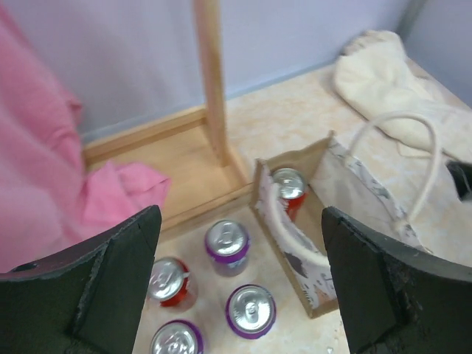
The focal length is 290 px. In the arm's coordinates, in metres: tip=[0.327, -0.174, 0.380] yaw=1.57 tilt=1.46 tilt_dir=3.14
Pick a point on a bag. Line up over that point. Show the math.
Bag: pixel (343, 184)
Where the gripper would land: (246, 305)
Error right in the picture ≈ 0.159 m
Error up in the picture ≈ 0.186 m
Picture right, in the arm's axes = (cos(yaw), sin(yaw)) = (cos(1.57), sin(1.57)) = (0.001, 1.000)
Picture up, in the arm's axes = (-sin(yaw), cos(yaw)) = (-1.000, 0.001)
Move = error right × picture right + error up × picture up = 0.159 × (0.001, 1.000) + 0.186 × (-1.000, 0.001) = (-0.186, 0.159) m
Target = tip + move = (0.327, -0.174) + (-0.186, 0.159) = (0.141, -0.015) m
Distance to move = √((-0.186)² + 0.159²) = 0.245 m
Lined up before the move (within 0.02 m)? 0.245 ≥ 0.02, so no
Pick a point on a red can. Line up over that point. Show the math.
Red can: pixel (172, 285)
Where the gripper would land: (246, 305)
Error right in the picture ≈ -0.095 m
Error up in the picture ≈ 0.022 m
Picture right, in the arm's axes = (cos(yaw), sin(yaw)) = (cos(1.57), sin(1.57)) = (0.001, 1.000)
Picture up, in the arm's axes = (-sin(yaw), cos(yaw)) = (-1.000, 0.001)
Move = error right × picture right + error up × picture up = -0.095 × (0.001, 1.000) + 0.022 × (-1.000, 0.001) = (-0.022, -0.095) m
Target = tip + move = (0.327, -0.174) + (-0.022, -0.095) = (0.305, -0.269) m
Distance to move = √((-0.022)² + (-0.095)²) = 0.098 m
Lined up before the move (within 0.02 m)? 0.098 ≥ 0.02, so no
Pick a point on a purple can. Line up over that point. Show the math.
Purple can: pixel (226, 239)
Where the gripper would land: (246, 305)
Error right in the picture ≈ -0.028 m
Error up in the picture ≈ 0.085 m
Picture right, in the arm's axes = (cos(yaw), sin(yaw)) = (cos(1.57), sin(1.57)) = (0.001, 1.000)
Picture up, in the arm's axes = (-sin(yaw), cos(yaw)) = (-1.000, 0.001)
Move = error right × picture right + error up × picture up = -0.028 × (0.001, 1.000) + 0.085 × (-1.000, 0.001) = (-0.085, -0.028) m
Target = tip + move = (0.327, -0.174) + (-0.085, -0.028) = (0.242, -0.202) m
Distance to move = √((-0.085)² + (-0.028)²) = 0.089 m
Lined up before the move (within 0.02 m)? 0.089 ≥ 0.02, so no
